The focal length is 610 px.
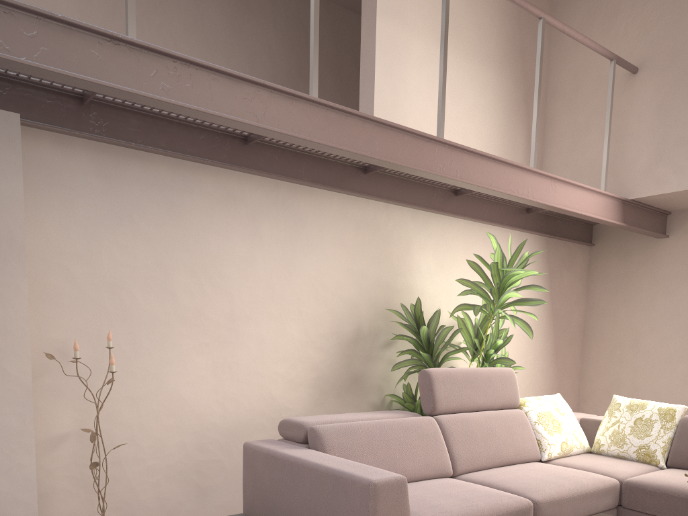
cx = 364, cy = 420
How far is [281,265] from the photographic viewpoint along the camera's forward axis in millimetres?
3721

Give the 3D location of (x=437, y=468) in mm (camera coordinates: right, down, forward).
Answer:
(376, 249, 3163)

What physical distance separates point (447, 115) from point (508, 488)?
304cm

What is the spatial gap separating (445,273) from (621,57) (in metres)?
2.19

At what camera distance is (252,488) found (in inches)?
114

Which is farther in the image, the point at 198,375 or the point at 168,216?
the point at 198,375

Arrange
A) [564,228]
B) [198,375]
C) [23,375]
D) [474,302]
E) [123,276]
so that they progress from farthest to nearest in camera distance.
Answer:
[564,228]
[474,302]
[198,375]
[123,276]
[23,375]

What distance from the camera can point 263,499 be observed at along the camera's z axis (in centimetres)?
283

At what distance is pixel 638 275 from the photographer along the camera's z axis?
5412 millimetres

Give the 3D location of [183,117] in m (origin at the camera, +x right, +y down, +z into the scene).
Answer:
(-0.95, -1.59, 3.20)

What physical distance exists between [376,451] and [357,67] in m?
4.78

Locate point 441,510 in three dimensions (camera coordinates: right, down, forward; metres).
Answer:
(0.33, 0.38, 2.57)

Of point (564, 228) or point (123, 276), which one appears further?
point (564, 228)

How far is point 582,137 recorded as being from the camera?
5020mm

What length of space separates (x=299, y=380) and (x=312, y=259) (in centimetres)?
77

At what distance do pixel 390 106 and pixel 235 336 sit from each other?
2022 millimetres

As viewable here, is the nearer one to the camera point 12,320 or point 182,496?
point 12,320

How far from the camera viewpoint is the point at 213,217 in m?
3.42

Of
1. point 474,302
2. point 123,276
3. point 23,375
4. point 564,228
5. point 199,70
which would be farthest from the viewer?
point 564,228

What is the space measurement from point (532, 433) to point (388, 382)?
1.12 meters

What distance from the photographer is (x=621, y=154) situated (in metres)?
4.77

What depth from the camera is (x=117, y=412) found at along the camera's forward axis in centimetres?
321

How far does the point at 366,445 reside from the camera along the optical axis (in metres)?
2.93
